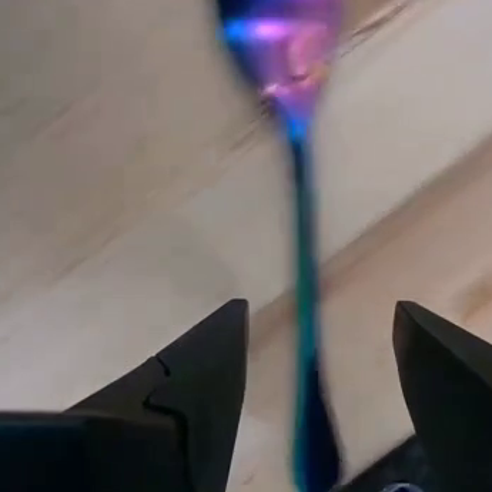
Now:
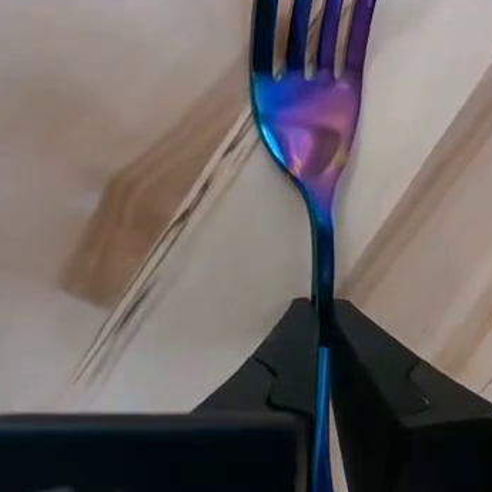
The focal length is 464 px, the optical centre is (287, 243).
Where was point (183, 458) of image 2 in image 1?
on the gripper
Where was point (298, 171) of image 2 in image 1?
moved
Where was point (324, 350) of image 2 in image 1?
on the gripper
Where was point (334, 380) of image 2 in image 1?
on the gripper
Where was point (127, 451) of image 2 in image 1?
on the gripper
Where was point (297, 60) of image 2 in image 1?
moved
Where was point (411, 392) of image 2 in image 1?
on the gripper
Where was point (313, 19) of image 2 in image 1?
out of view
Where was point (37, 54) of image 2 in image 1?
out of view
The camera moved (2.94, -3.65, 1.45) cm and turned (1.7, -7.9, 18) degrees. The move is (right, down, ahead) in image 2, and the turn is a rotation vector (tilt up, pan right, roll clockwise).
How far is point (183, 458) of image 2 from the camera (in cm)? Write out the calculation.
In image 1: it moves with the camera, so can't triangulate
Depth ~ 3.5 cm
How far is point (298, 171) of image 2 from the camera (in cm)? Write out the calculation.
In image 1: it moved, so can't triangulate
Depth ~ 8.4 cm
